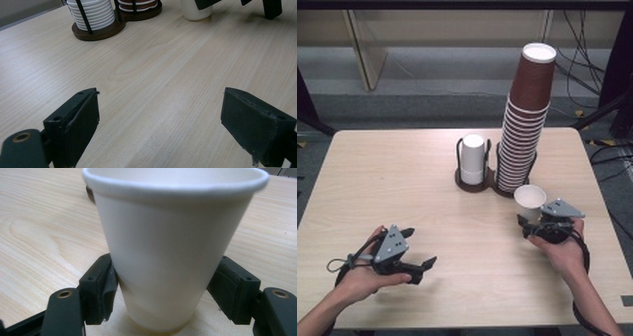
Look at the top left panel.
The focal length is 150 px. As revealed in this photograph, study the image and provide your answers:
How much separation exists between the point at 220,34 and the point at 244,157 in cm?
20.4

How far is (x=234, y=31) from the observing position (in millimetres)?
262

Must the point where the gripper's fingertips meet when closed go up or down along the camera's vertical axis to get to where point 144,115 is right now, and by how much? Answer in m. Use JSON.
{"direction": "down", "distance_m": 0.026}

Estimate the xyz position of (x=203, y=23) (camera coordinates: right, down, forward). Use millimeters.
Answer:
(105, -116, 289)

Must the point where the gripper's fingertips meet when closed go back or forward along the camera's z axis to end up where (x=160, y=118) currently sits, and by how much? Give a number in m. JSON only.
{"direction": "forward", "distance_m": 0.046}

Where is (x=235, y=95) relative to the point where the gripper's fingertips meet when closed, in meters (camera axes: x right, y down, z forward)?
(0.039, -0.001, -0.029)

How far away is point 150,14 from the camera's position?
1.034 feet

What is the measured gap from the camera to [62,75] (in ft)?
0.714

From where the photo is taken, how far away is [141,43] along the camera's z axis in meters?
0.258

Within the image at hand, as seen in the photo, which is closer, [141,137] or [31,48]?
[141,137]

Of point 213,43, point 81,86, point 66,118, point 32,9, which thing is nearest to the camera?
point 66,118

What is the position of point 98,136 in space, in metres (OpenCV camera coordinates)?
(-0.049, 0.052, 0.151)

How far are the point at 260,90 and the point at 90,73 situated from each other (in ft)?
0.710

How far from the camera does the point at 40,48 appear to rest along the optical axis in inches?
10.82

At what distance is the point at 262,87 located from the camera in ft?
0.576

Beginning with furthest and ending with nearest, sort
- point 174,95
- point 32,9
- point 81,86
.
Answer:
point 32,9
point 81,86
point 174,95

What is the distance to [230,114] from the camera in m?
0.088

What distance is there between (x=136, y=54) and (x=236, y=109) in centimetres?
17.8

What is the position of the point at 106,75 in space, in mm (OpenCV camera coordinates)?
(-58, -12, 211)

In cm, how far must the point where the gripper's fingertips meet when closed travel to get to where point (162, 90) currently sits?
7.2

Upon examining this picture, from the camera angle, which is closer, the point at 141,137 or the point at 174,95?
the point at 141,137

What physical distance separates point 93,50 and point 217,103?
206 mm

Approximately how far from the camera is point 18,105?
186mm

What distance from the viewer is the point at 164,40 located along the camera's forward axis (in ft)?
0.850

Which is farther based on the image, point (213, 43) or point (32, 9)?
point (32, 9)

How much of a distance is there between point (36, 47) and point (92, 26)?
0.113 meters

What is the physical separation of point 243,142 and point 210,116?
7.8 centimetres
